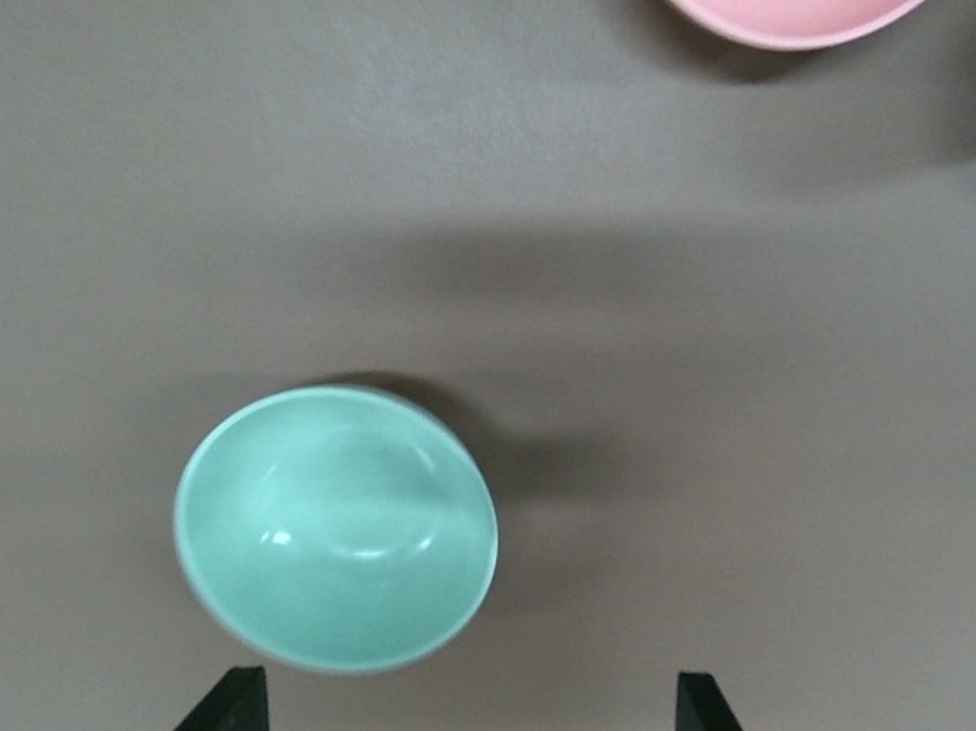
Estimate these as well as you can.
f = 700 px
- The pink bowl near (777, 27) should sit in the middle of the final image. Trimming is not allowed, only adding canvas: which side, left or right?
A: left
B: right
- B
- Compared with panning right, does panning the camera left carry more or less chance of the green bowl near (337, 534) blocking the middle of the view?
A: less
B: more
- B
